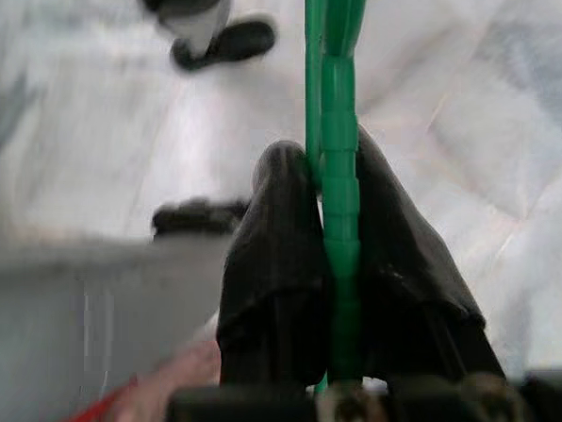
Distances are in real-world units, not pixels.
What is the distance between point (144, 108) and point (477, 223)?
0.651 metres

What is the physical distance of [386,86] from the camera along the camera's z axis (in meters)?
0.673

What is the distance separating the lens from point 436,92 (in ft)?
2.197

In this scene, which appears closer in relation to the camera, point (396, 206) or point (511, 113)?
point (396, 206)

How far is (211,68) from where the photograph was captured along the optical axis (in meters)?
0.691

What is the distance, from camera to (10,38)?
73.7 centimetres

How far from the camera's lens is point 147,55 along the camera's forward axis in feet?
2.293

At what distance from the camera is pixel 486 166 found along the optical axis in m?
0.678

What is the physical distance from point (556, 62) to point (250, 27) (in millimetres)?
541

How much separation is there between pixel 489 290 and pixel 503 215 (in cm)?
13.9

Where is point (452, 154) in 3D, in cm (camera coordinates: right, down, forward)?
(30.7, -10.2, 67.9)

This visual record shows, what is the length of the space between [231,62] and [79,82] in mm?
301

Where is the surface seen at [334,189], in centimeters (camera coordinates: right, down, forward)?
(0.9, -0.4, 6.2)

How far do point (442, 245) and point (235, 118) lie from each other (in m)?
0.661

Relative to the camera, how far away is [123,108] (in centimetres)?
71.4

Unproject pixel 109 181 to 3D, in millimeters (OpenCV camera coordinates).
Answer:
(-335, -57, 738)

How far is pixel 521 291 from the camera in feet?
2.282

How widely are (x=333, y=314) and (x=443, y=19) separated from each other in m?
0.746

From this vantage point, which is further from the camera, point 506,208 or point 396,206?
point 506,208

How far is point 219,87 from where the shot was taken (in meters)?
0.688

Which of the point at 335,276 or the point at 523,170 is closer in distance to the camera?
the point at 335,276
